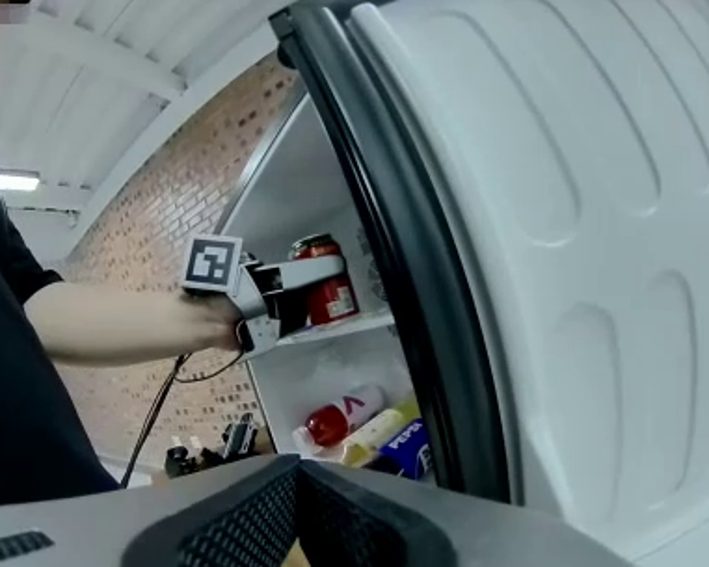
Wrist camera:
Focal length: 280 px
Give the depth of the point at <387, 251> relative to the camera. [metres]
0.135 m.
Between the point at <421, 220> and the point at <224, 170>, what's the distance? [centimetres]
170.3 cm.
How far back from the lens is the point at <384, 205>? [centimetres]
13.4 cm.
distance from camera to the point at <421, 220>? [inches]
5.2 in.
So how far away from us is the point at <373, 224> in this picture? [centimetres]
13.8 cm.
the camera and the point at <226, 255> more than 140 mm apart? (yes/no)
Yes.
